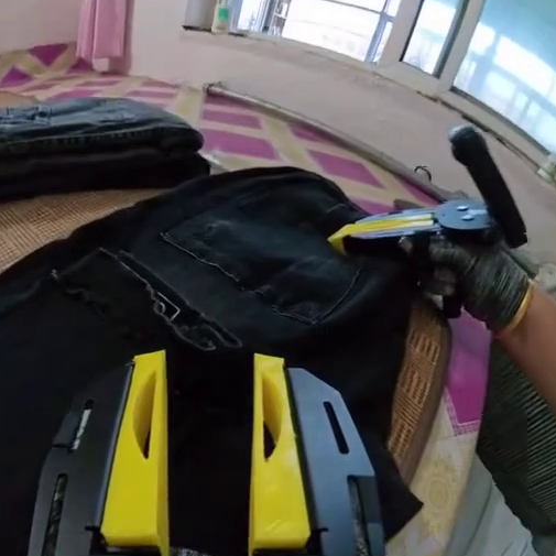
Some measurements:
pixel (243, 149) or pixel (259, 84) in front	Pixel (243, 149).
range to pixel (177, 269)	0.272 m.
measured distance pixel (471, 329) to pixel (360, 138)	0.809 m.
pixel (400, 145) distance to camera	0.986 m.
